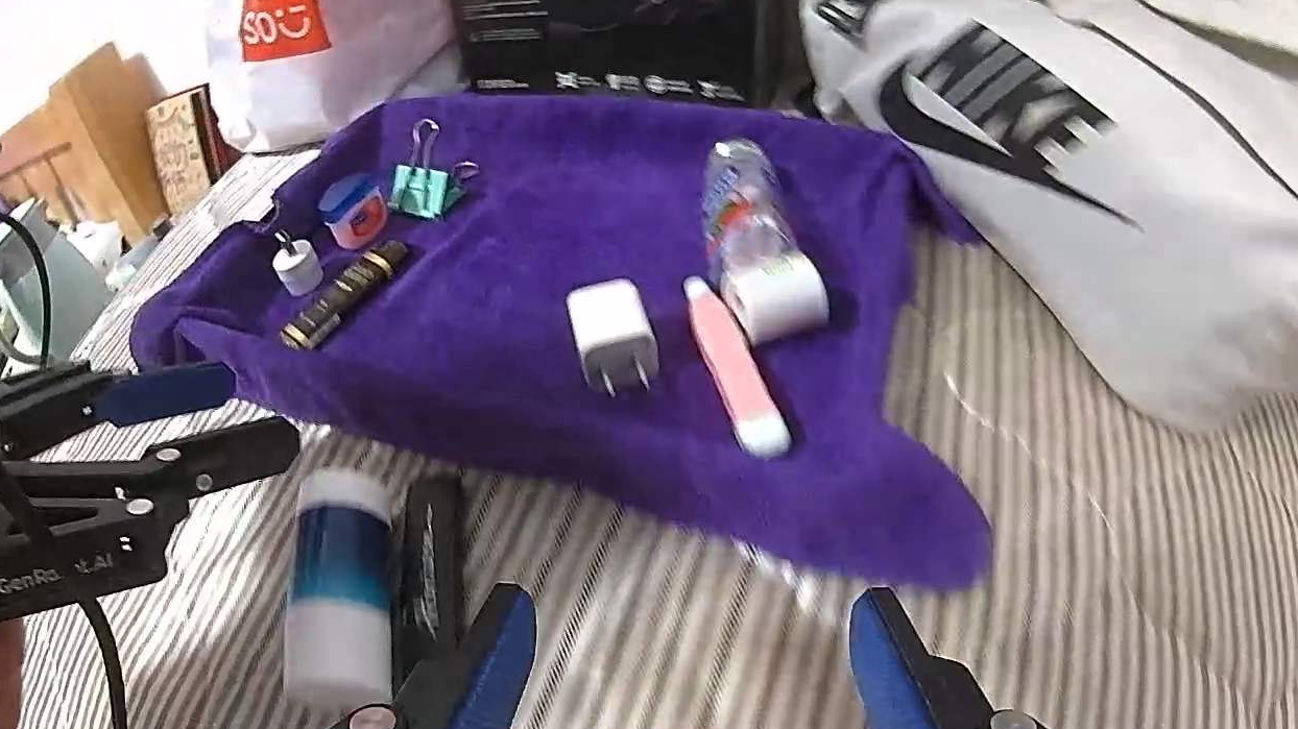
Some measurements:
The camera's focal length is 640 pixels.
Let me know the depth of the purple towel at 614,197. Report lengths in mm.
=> About 313 mm.
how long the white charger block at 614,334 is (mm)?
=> around 42 mm
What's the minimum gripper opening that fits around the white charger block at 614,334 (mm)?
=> Looks like 27 mm.
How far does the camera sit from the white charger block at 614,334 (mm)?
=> It's about 223 mm away.
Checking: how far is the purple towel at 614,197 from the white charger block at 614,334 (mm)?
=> My estimate is 125 mm.
